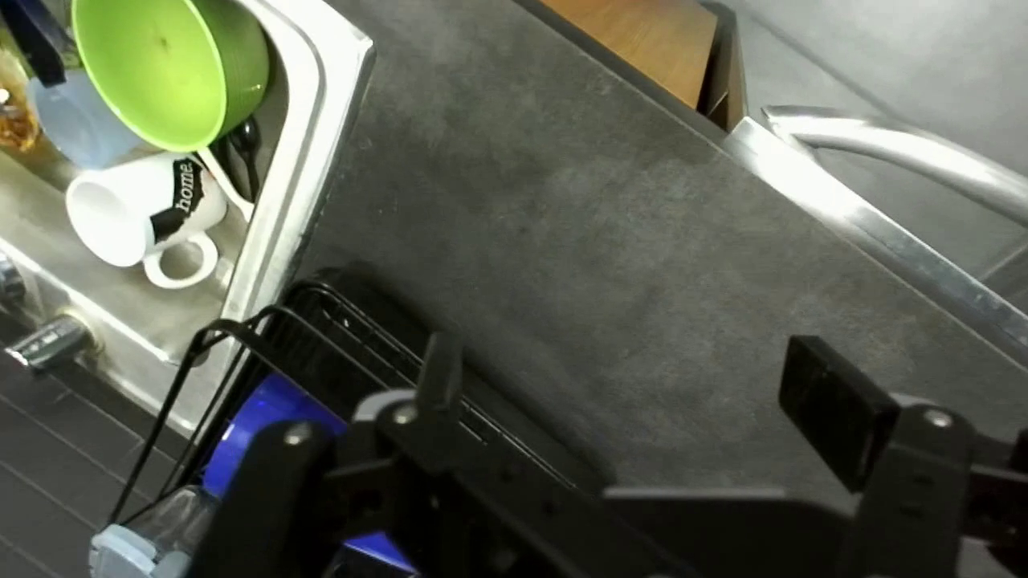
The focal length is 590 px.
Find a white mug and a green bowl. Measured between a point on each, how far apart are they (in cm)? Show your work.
White mug: at (136, 209), depth ≈ 55.4 cm
Green bowl: at (160, 71), depth ≈ 52.5 cm
Difference in the image plane ≈ 12.5 cm
Depth difference = 55.4 − 52.5 = 2.9 cm
Total distance = √(difference in the image plane² + depth difference²) = √(12.5² + 2.9²) = 12.8 cm
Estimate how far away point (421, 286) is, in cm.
41.5
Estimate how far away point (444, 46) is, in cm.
33.2
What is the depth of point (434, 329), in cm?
42.7
